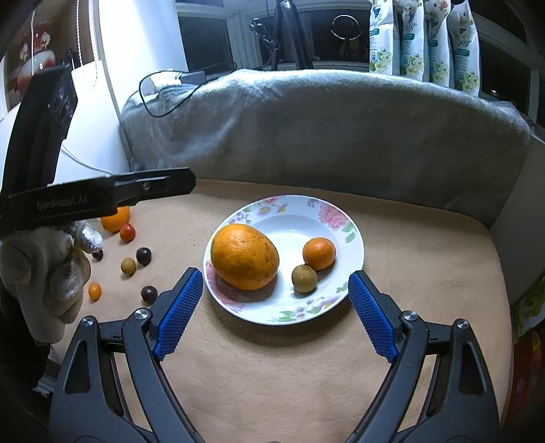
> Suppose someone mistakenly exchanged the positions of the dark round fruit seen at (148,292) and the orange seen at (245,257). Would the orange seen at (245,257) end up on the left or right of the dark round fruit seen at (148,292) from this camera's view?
left
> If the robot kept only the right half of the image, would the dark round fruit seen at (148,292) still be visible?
no
